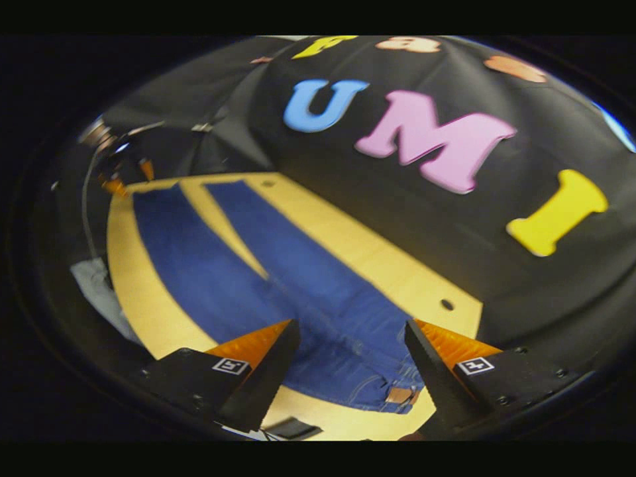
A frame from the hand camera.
Pixel (349, 211): how much farther than pixel (388, 123)? Use a full sentence.
Relative to pixel (388, 123), pixel (349, 211) is further back by 24.1 cm.
I need to know which of pixel (352, 99) and pixel (442, 101) is farther from the camera. Use a full sentence.
As for pixel (352, 99) and pixel (442, 101), the farther away is pixel (352, 99).
What distance is pixel (318, 108) from the camera at? Use a full sentence.
The estimated depth of pixel (318, 108) from the camera is 66.3 cm.
depth of pixel (316, 134)
Use a full sentence.
From the viewpoint of this photo, pixel (316, 134) is 72.5 cm away.
What depth does the camera see pixel (268, 134) at? Use a full sentence.
By my estimate, pixel (268, 134) is 80.7 cm from the camera.
